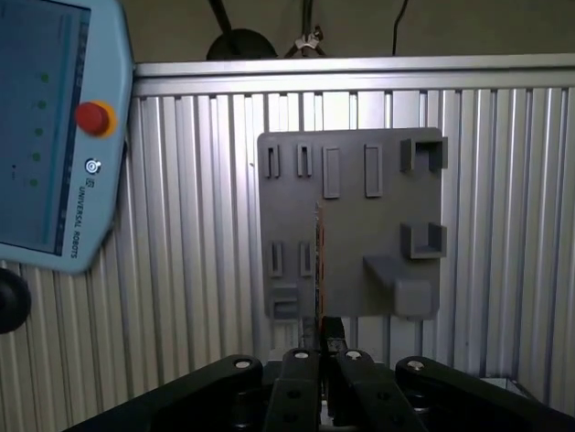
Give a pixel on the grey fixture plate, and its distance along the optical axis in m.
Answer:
(363, 226), 0.413 m

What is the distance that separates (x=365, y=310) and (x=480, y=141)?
0.772ft

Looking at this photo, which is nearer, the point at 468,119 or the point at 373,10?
the point at 468,119

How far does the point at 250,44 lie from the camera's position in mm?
1138

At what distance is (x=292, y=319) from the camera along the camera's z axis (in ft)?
1.398

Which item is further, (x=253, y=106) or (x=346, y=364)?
(x=253, y=106)

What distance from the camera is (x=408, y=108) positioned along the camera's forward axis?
15.98 inches

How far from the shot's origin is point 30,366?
17.60 inches

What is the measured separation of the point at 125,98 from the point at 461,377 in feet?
1.263

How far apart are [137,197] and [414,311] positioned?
0.323m

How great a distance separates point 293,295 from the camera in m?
0.395

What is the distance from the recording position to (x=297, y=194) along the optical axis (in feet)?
1.346

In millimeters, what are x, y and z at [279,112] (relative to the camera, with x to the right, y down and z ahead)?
(-9, -117, 410)

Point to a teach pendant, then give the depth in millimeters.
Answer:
[47, 124], 381 millimeters

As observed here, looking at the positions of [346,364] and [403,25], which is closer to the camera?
[346,364]

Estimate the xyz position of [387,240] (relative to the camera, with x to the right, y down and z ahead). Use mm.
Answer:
(115, 28, 414)

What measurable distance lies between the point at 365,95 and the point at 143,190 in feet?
0.905

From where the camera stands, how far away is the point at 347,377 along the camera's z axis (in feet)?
0.320

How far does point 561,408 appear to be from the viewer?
435mm
